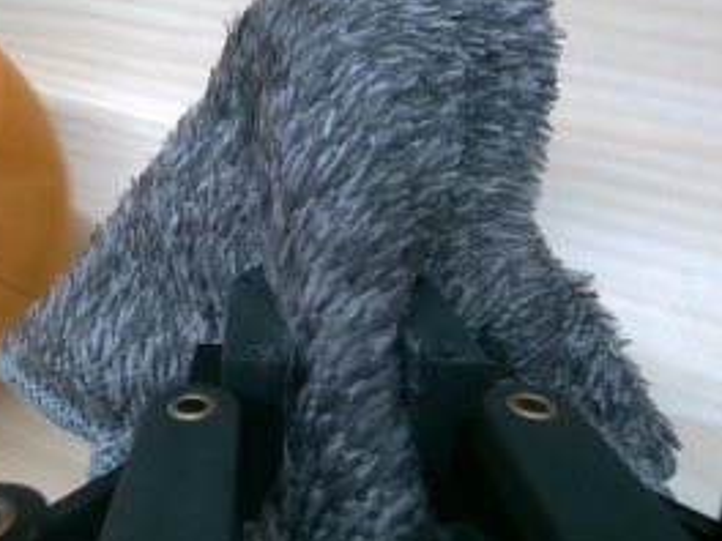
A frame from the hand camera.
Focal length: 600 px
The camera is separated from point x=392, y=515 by 77 mm.
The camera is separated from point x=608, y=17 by 245 mm.
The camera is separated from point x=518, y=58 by 114 mm.
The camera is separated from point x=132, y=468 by 58 mm.
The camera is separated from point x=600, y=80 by 229 mm.
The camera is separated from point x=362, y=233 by 86 mm.
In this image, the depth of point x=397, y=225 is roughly 88 mm.
